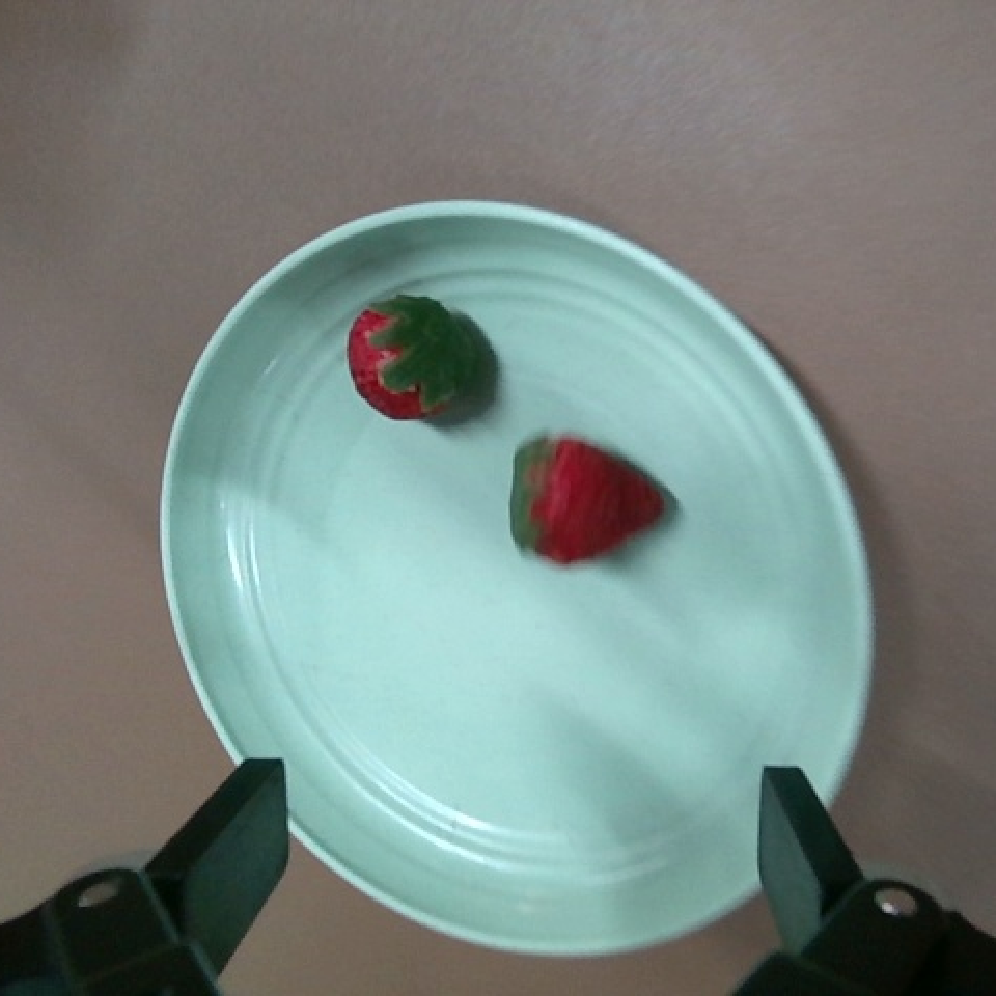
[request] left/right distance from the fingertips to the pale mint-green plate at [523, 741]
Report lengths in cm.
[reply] 0.5cm left
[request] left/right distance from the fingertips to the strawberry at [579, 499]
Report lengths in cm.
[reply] 1.1cm right
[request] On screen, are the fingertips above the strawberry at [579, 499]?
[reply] No
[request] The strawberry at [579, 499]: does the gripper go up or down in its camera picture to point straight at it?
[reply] Up
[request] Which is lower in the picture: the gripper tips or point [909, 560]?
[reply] The gripper tips
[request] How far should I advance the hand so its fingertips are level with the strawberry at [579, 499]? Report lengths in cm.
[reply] 2.7cm
